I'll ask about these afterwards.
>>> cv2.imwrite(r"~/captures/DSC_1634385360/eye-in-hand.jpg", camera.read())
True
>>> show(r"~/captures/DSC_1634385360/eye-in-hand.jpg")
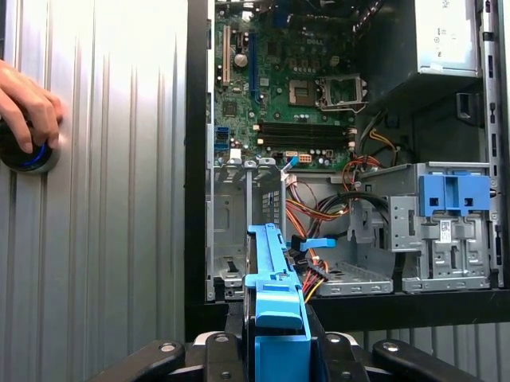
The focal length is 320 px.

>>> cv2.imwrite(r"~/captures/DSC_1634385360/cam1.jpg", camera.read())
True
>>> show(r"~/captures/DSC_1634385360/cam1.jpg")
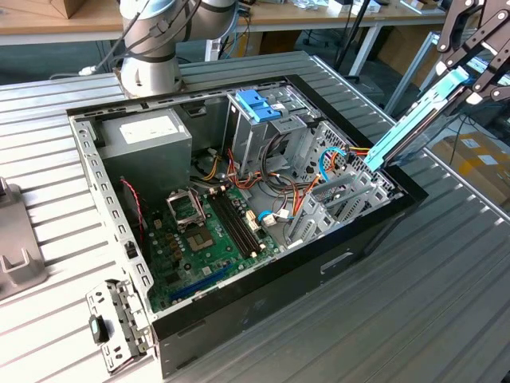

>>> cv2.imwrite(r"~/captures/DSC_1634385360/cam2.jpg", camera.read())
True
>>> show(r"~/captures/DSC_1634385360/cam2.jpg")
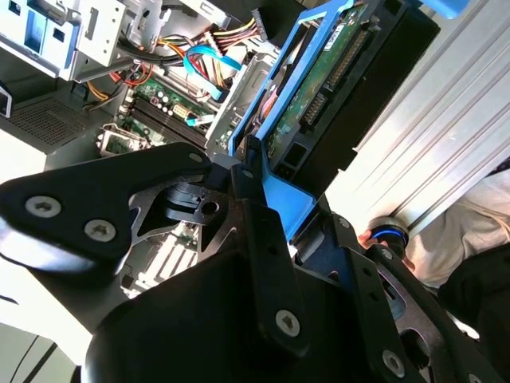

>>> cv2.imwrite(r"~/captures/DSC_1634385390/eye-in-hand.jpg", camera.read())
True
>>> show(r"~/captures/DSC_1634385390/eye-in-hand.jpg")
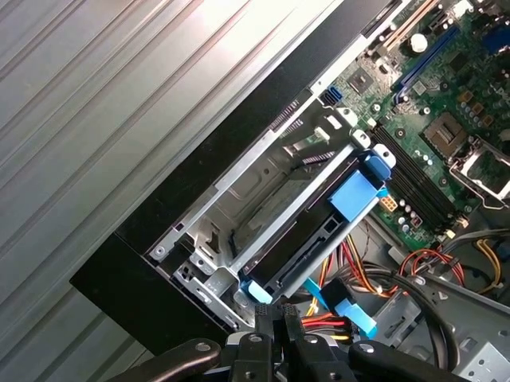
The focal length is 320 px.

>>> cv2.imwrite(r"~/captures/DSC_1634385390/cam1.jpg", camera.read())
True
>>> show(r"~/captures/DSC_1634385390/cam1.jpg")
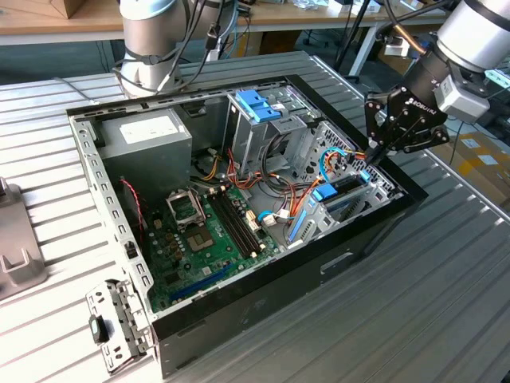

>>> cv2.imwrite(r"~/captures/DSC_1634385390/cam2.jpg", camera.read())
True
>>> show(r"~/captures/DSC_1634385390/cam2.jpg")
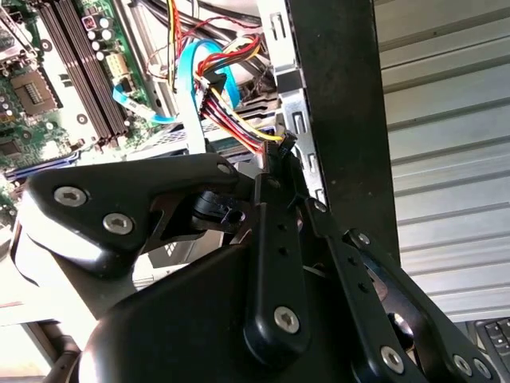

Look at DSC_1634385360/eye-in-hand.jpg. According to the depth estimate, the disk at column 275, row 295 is 120 mm from the camera.
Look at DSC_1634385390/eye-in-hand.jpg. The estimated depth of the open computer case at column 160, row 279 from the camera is 165 mm.
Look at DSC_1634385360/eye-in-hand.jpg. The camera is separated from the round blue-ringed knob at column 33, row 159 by 413 mm.
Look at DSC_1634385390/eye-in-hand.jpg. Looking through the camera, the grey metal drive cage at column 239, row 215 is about 342 mm away.
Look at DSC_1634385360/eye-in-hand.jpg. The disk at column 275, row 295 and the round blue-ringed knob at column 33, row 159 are 430 mm apart.
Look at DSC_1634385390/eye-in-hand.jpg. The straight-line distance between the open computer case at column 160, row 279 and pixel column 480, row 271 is 382 mm.
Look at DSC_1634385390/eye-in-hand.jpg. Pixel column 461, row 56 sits 347 mm from the camera.
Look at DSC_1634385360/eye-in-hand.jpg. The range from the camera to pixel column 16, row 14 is 453 mm.
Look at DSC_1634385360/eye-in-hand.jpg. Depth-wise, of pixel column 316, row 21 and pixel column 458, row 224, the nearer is pixel column 458, row 224.
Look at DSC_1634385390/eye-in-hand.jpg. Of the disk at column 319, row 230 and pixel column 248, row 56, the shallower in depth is the disk at column 319, row 230.
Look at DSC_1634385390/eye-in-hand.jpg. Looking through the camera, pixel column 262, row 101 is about 168 mm away.
